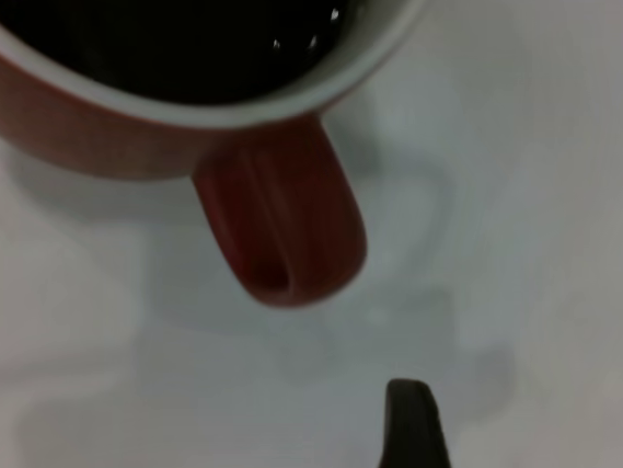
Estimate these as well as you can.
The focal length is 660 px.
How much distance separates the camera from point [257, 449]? 19.8 centimetres
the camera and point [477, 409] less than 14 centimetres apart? No
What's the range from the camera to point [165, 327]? 18.5 centimetres
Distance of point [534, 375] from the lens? 23.7 centimetres
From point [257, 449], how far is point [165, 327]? 4.8 centimetres
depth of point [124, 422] 18.2 centimetres
